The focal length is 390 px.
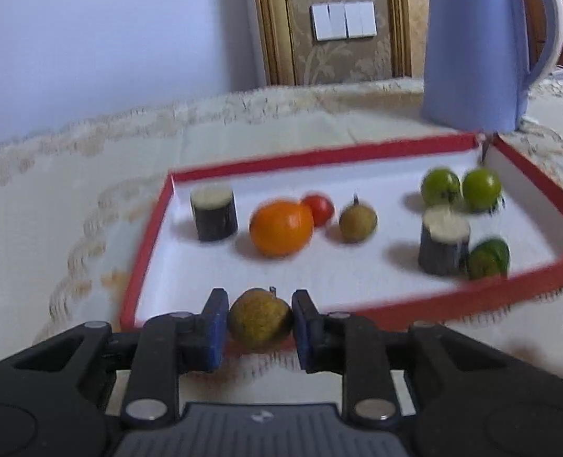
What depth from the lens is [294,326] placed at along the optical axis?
13.3 centimetres

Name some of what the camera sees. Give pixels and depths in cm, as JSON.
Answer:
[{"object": "brown longan", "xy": [259, 319], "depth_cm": 12.9}, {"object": "red tray", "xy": [549, 189], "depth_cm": 26.7}]

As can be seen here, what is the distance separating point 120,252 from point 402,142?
270 millimetres

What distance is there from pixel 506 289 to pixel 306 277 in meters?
0.13

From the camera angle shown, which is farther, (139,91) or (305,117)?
(139,91)

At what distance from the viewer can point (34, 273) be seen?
286 millimetres

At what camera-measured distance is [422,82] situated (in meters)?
0.65

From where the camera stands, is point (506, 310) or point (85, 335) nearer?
point (85, 335)

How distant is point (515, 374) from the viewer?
0.07 metres

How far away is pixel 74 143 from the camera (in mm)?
554

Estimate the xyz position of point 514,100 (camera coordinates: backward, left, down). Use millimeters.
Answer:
(-417, -302, -158)

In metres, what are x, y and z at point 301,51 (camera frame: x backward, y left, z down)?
(-0.875, -0.051, -0.426)

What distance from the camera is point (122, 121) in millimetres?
618

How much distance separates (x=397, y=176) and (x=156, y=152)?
302mm

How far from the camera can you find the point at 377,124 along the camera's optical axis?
486 mm

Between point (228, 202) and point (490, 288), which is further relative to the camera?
point (228, 202)

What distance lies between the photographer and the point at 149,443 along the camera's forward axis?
53 millimetres

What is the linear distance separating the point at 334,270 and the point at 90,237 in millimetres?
219
